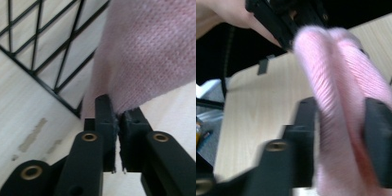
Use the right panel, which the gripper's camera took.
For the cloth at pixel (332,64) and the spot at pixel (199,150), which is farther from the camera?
spot at pixel (199,150)

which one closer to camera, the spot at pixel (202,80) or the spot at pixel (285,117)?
spot at pixel (285,117)

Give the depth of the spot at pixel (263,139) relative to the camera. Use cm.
33.9

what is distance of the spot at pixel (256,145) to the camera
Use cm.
33.8

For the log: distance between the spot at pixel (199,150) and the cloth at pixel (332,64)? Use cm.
138.2

